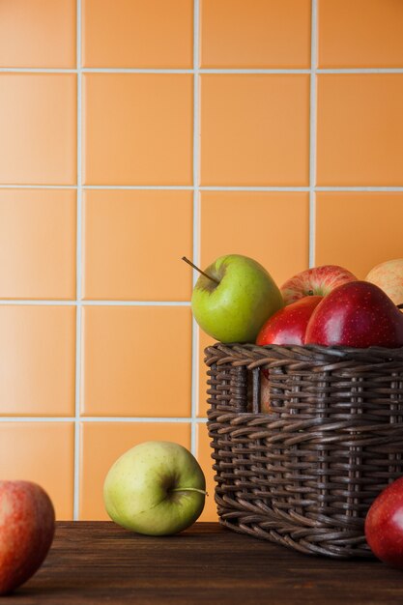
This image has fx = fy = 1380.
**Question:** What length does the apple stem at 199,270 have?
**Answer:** Probably 3.4 cm.

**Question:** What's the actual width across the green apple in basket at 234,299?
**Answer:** Looks like 7.6 cm.

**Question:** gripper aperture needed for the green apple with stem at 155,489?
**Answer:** roughly 7.4 cm

